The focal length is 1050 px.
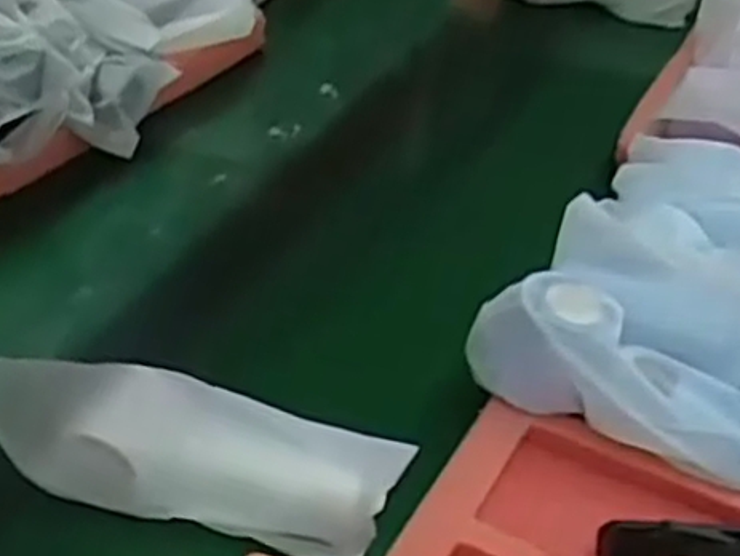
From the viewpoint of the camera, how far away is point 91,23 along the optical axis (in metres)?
0.778

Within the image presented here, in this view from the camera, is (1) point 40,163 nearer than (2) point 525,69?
Yes

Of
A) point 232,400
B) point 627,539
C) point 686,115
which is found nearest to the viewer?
point 627,539

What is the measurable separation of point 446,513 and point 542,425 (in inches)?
2.68

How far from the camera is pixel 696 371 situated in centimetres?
54.8

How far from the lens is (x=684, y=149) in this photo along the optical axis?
2.324 feet

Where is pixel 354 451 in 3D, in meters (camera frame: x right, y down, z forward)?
(-0.008, 0.084, 0.510)

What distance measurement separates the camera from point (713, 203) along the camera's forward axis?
0.654m

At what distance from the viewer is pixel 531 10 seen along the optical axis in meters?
1.079

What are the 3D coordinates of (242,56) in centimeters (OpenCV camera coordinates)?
(-11.1, -19.0, 91.7)

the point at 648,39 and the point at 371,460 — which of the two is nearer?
the point at 371,460

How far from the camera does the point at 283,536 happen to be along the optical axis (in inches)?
19.79

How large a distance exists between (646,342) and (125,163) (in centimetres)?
42.7

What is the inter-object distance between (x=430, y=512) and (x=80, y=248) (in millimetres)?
381

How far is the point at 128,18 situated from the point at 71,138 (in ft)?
0.340

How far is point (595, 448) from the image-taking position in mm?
549

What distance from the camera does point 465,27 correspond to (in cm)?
109.0

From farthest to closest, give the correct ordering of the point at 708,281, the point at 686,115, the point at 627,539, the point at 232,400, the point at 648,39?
the point at 648,39 > the point at 686,115 > the point at 708,281 > the point at 232,400 > the point at 627,539

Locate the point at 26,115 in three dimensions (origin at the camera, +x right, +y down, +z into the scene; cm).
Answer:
(-23.3, -11.1, 70.5)

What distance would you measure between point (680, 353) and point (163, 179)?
450mm

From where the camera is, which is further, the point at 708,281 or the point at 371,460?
the point at 708,281

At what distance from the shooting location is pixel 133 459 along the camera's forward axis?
49.8 cm
